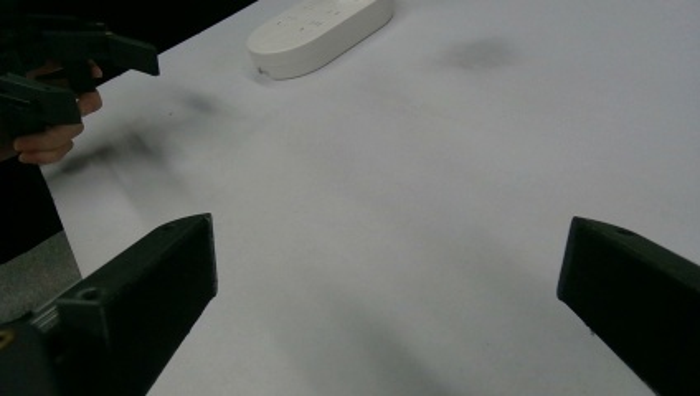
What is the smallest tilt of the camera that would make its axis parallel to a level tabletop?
46°.

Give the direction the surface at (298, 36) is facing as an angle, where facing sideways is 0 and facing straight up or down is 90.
89°.

